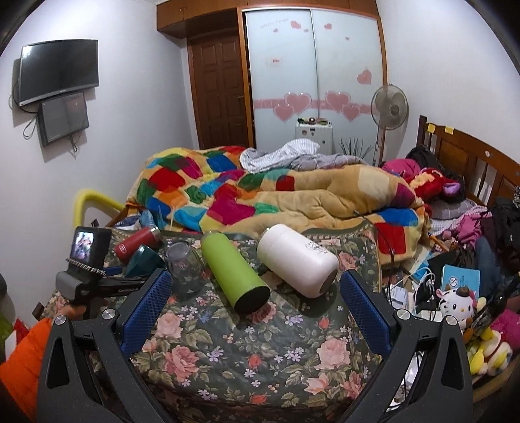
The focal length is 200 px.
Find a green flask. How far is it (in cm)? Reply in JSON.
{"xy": [234, 273], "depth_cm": 30.5}
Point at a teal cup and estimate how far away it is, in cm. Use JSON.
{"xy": [143, 258], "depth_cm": 33.7}
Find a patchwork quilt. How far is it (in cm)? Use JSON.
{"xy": [260, 198], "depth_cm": 76.4}
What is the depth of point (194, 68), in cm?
217.3
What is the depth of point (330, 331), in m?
0.26
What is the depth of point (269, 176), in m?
0.85
